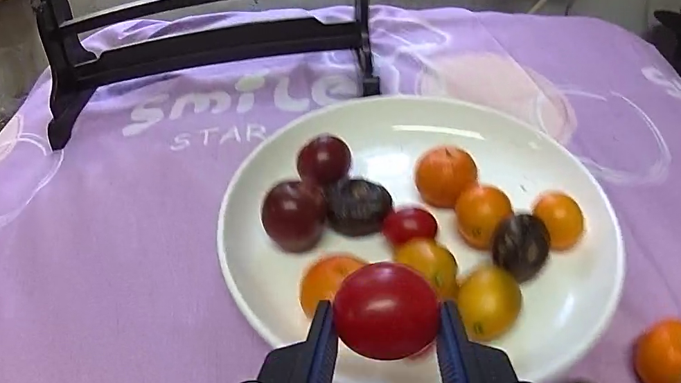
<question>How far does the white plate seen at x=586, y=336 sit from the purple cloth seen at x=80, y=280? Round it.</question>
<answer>13 in</answer>
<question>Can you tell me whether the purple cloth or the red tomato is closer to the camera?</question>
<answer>the red tomato</answer>
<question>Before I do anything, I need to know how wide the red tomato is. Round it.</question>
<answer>1 in</answer>
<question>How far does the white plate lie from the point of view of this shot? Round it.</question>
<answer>8 in</answer>
